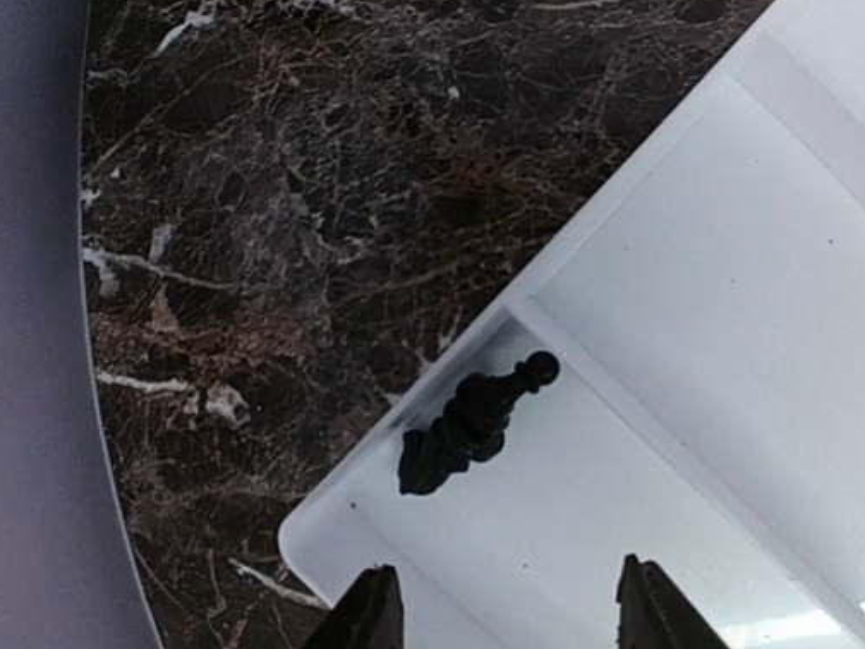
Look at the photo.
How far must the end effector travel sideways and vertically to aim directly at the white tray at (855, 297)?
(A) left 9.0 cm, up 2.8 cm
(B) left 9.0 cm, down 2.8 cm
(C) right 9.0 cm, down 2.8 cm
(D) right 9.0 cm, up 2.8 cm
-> D
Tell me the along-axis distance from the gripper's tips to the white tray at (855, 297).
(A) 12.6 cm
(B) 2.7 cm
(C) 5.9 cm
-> C
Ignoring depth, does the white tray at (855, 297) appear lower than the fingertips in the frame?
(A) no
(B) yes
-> A
